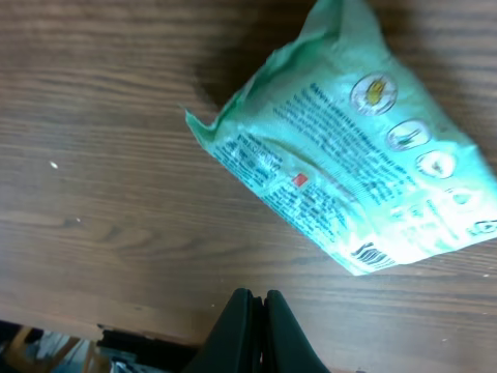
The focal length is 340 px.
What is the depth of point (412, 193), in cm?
11.6
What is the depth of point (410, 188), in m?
0.115
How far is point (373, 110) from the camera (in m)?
0.098
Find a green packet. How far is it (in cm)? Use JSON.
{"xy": [332, 135], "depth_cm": 10.6}
